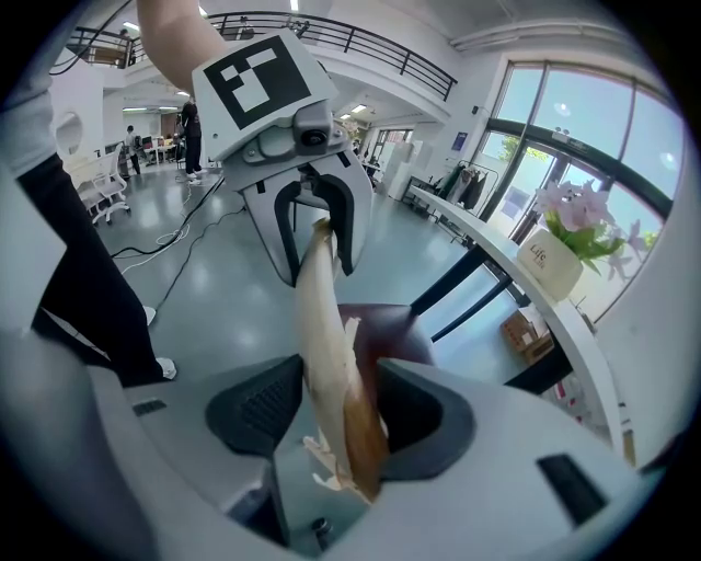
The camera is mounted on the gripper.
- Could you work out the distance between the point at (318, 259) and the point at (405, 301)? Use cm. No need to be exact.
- It's about 127 cm.
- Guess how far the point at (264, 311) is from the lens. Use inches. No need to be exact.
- The depth is 33 in.
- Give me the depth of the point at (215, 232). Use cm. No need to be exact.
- Maybe 118 cm.
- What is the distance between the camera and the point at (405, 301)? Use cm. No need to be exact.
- Approximately 126 cm.
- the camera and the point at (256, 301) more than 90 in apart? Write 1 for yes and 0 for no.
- 0
